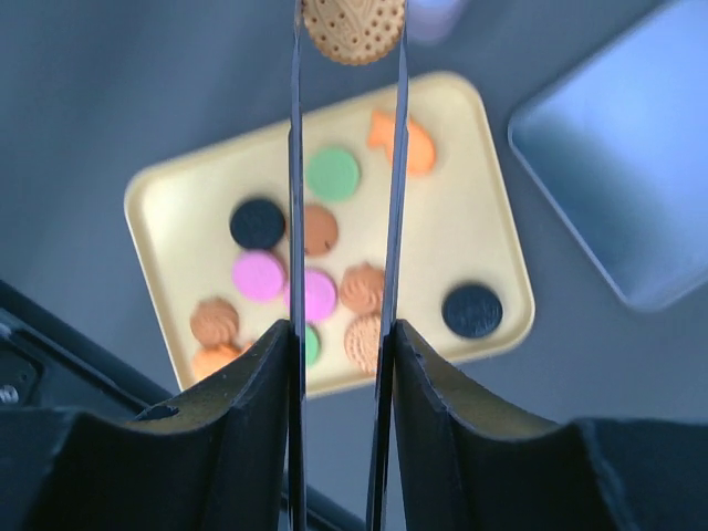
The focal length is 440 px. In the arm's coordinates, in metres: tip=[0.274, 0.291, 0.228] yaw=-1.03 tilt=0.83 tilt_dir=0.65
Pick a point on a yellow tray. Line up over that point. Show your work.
Yellow tray: pixel (460, 238)
Where the gripper would land: (374, 282)
Error right in the picture ≈ 0.067 m
Error up in the picture ≈ 0.037 m
Picture right, in the arm's axes = (cos(yaw), sin(yaw)) = (cos(-1.03), sin(-1.03)) = (0.515, -0.857)
Picture up, in the arm's axes = (-sin(yaw), cos(yaw)) = (0.857, 0.515)
Move = error right × picture right + error up × picture up = 0.067 × (0.515, -0.857) + 0.037 × (0.857, 0.515) = (0.066, -0.038) m
Goal = tip + move = (0.274, 0.291) + (0.066, -0.038) = (0.340, 0.253) m
Distance to move = √(0.066² + (-0.038)²) = 0.076 m
Already lined up (within 0.02 m)? 0.076 ≥ 0.02, so no
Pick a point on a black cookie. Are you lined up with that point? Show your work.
Black cookie: pixel (472, 312)
Where the gripper would land: (374, 282)
Error right in the picture ≈ 0.078 m
Error up in the picture ≈ -0.022 m
Picture right, in the arm's axes = (cos(yaw), sin(yaw)) = (cos(-1.03), sin(-1.03)) = (0.515, -0.857)
Picture up, in the arm's axes = (-sin(yaw), cos(yaw)) = (0.857, 0.515)
Move = error right × picture right + error up × picture up = 0.078 × (0.515, -0.857) + (-0.022) × (0.857, 0.515) = (0.021, -0.078) m
Goal = tip + move = (0.274, 0.291) + (0.021, -0.078) = (0.295, 0.213) m
Distance to move = √(0.021² + (-0.078)²) = 0.081 m
Lined up (within 0.02 m)? 0.081 ≥ 0.02, so no
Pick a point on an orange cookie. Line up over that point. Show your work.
Orange cookie: pixel (355, 32)
Where the gripper would land: (374, 282)
Error right in the picture ≈ 0.002 m
Error up in the picture ≈ 0.104 m
Picture right, in the arm's axes = (cos(yaw), sin(yaw)) = (cos(-1.03), sin(-1.03)) = (0.515, -0.857)
Picture up, in the arm's axes = (-sin(yaw), cos(yaw)) = (0.857, 0.515)
Move = error right × picture right + error up × picture up = 0.002 × (0.515, -0.857) + 0.104 × (0.857, 0.515) = (0.090, 0.052) m
Goal = tip + move = (0.274, 0.291) + (0.090, 0.052) = (0.364, 0.343) m
Distance to move = √(0.090² + 0.052²) = 0.104 m
Already lined up (within 0.02 m)? 0.104 ≥ 0.02, so no
